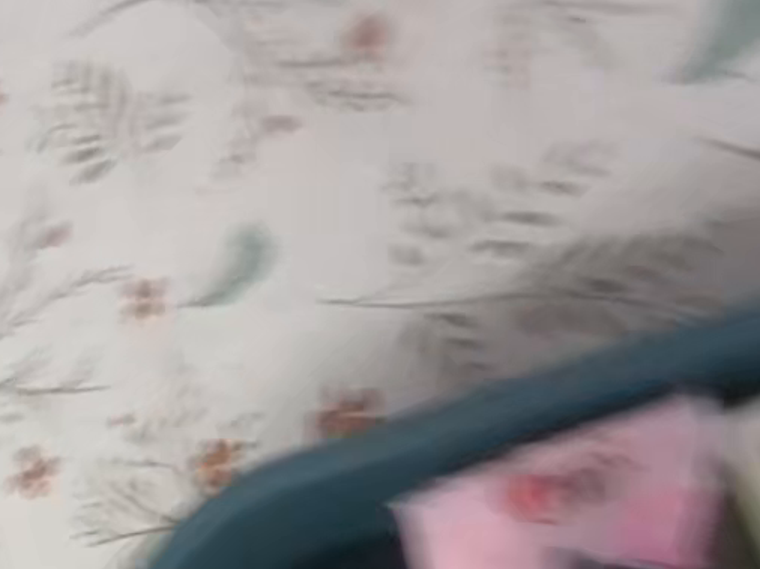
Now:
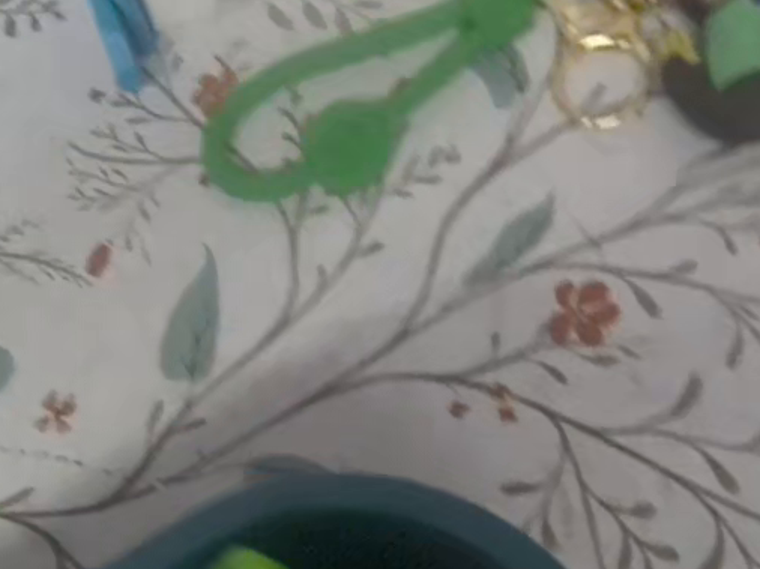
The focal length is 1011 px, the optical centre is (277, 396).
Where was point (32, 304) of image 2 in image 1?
out of view
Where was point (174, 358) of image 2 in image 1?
out of view
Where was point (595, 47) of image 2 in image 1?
out of view
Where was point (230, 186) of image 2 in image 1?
out of view
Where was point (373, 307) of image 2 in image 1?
out of view
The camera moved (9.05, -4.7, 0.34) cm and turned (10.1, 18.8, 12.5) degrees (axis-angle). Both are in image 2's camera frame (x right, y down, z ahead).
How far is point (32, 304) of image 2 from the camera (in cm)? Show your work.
Match in image 1: out of view, so can't triangulate
Depth by eye ≈ 25.6 cm
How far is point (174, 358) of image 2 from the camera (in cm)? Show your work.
Match in image 1: out of view, so can't triangulate
Depth by eye ≈ 24.5 cm
